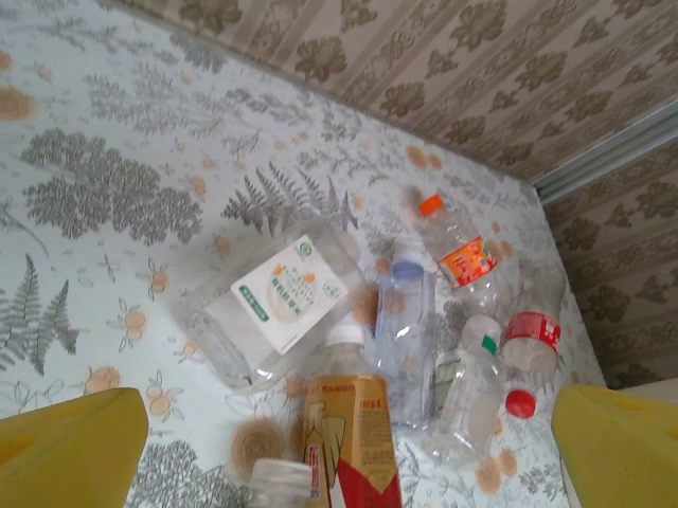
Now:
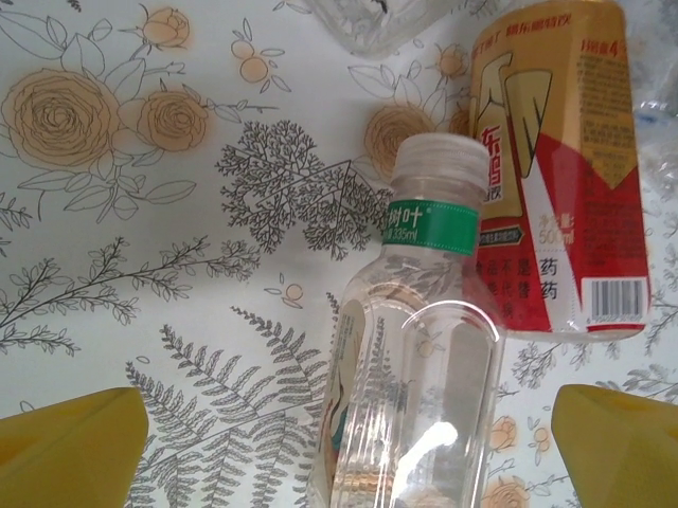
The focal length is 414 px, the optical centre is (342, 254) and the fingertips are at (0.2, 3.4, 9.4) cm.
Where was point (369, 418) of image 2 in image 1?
out of view
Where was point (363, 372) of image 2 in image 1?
out of view
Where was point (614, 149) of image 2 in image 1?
[381, 467]
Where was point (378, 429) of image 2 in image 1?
out of view
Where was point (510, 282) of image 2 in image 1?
out of view
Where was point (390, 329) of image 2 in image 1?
out of view
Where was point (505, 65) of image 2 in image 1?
[321, 408]
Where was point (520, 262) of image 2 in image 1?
out of view
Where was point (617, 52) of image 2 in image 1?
[380, 405]
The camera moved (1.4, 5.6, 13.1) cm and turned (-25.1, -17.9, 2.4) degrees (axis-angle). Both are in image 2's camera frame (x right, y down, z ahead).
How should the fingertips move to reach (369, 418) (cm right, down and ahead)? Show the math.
In image 1: out of view, so can't triangulate
Estimated depth: about 14.3 cm
Right of the camera = (x - centre x) * depth / focal length = (369 - 342) * 14.3 / 414 = 0.9 cm
Down from the camera = (y - centre y) * depth / focal length = (418 - 254) * 14.3 / 414 = 5.7 cm
Offset = (right, down, depth) - fingertips = (0.9, 5.7, 14.3) - (0.2, 3.4, 9.4) = (0.7, 2.3, 4.9) cm
Is that point where the fingertips would close? no
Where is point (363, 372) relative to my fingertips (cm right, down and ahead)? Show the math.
In image 1: out of view, so can't triangulate
Estimated depth: about 14.6 cm
Right of the camera = (x - centre x) * depth / focal length = (363 - 342) * 14.6 / 414 = 0.7 cm
Down from the camera = (y - centre y) * depth / focal length = (372 - 254) * 14.6 / 414 = 4.2 cm
Offset = (right, down, depth) - fingertips = (0.7, 4.2, 14.6) - (0.2, 3.4, 9.4) = (0.5, 0.8, 5.2) cm
Is that point where the fingertips would close? no
